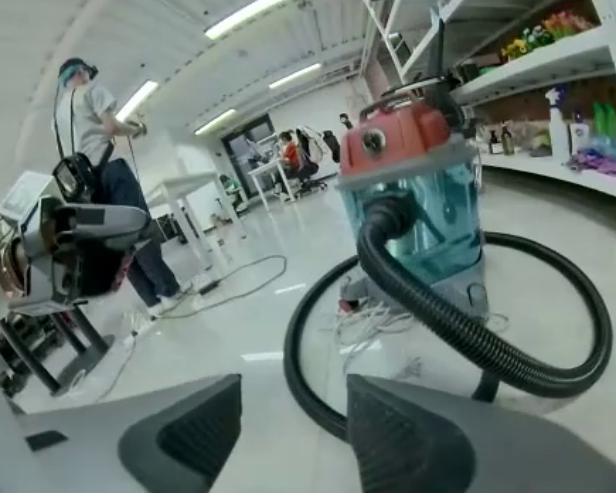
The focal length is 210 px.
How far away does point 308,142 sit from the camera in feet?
12.30

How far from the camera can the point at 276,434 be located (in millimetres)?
304

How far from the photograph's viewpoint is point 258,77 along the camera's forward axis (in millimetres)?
4429

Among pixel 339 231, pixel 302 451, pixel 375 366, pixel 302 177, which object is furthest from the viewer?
pixel 302 177

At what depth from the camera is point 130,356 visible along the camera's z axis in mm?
715

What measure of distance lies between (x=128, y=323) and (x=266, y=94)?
6188mm

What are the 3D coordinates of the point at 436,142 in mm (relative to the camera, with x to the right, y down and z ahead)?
(214, -176, 320)

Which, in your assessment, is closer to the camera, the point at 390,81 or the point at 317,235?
the point at 317,235

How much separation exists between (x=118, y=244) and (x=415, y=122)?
1.513ft

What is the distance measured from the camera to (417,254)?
38.5 cm

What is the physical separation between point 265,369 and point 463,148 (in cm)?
61.9

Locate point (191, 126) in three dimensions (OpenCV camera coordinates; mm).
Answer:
(-3249, -3539, 5347)

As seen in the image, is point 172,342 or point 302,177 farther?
point 302,177

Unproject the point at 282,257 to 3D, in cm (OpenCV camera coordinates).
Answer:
(-14.5, 5.9, 121.1)

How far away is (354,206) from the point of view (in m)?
0.43

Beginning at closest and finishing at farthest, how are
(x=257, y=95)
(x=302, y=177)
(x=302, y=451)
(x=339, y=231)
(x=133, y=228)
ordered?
(x=133, y=228)
(x=302, y=451)
(x=339, y=231)
(x=302, y=177)
(x=257, y=95)

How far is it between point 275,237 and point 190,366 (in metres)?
1.28

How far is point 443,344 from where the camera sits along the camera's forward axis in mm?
365

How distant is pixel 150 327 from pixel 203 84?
4939mm

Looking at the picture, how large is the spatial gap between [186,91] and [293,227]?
430.2 cm

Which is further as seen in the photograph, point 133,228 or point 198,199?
point 198,199

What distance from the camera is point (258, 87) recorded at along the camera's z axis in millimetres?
4694

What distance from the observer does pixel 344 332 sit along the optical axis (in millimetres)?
497
